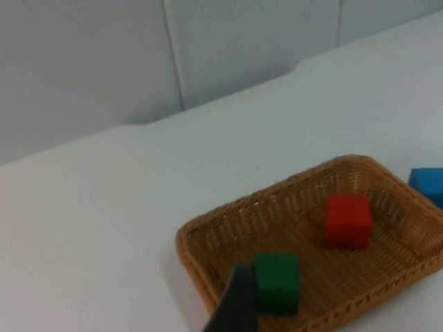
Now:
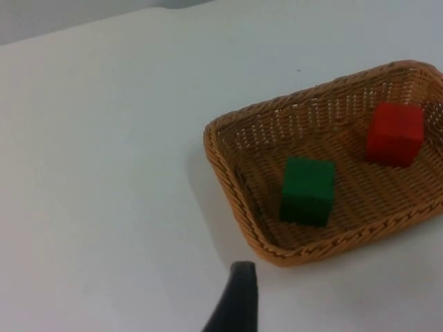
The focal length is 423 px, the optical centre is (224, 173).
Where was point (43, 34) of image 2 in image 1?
[22, 158]
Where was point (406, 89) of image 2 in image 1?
[352, 179]
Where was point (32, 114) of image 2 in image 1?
[12, 235]
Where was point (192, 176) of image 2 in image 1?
[169, 278]
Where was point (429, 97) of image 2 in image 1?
[373, 185]
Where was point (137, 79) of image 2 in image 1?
[112, 190]
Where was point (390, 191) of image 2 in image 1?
[351, 274]
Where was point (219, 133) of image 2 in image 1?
[190, 236]
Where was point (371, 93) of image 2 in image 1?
[321, 185]
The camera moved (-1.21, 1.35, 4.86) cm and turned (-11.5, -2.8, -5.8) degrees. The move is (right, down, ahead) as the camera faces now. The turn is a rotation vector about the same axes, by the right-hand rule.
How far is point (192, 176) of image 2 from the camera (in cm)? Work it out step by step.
In image 1: (169, 278)
Lens distortion: small
Corrected for the turn = (169, 278) rotated by (11.5, 2.8, 5.8) degrees = (185, 186)
Parallax in y = 186 − 176 = 10 px
Pixels from centre = 186 − 173 = 13 px
Depth = (focal length × move down − pixels from centre × move ahead) / parallax = (423 × 1.35 − 13 × 4.86) / 10 = (571.05 − 63.18) / 10 = 507.87 / 10 = 50.8 cm
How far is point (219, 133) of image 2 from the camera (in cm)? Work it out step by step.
In image 1: (190, 236)
Lens distortion: small
Corrected for the turn = (190, 236) rotated by (11.5, 2.8, 5.8) degrees = (209, 148)
Parallax in y = 148 − 133 = 15 px
Pixels from centre = 148 − 173 = -25 px
Depth = (focal length × move down − pixels from centre × move ahead) / parallax = (423 × 1.35 − (-25) × 4.86) / 15 = (571.05 − (-121.5)) / 15 = 692.55 / 15 = 46.2 cm
